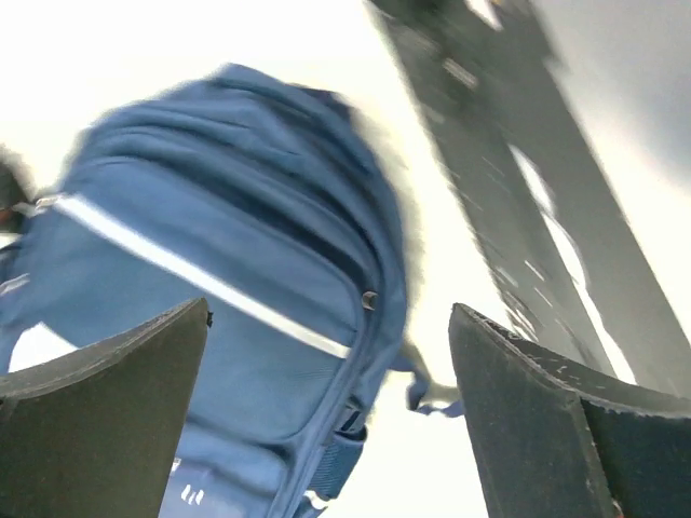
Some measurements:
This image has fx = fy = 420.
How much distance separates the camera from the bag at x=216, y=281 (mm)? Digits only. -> 309
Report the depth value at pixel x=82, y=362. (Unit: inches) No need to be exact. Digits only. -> 4
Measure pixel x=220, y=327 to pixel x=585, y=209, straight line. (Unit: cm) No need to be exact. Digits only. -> 31
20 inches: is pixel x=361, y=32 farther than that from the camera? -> No
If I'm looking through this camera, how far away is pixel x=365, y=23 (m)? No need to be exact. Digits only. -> 0.41
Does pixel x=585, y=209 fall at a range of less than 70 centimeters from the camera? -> Yes
